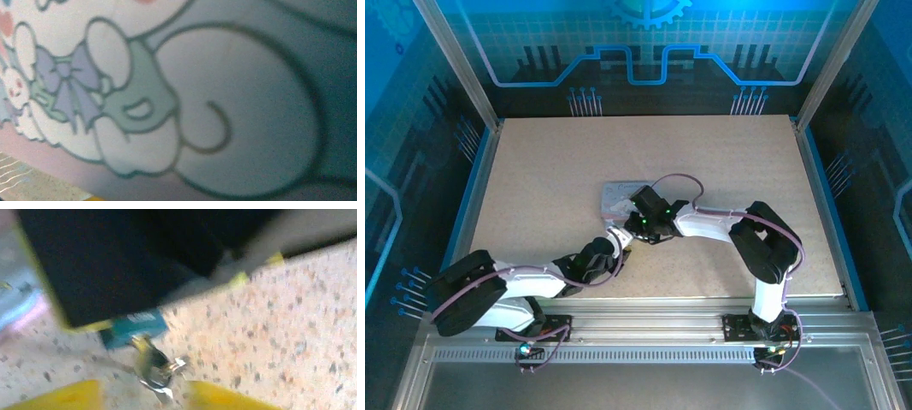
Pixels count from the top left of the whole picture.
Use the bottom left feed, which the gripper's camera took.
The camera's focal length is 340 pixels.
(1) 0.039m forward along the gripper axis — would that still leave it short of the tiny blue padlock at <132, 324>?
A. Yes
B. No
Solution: B.
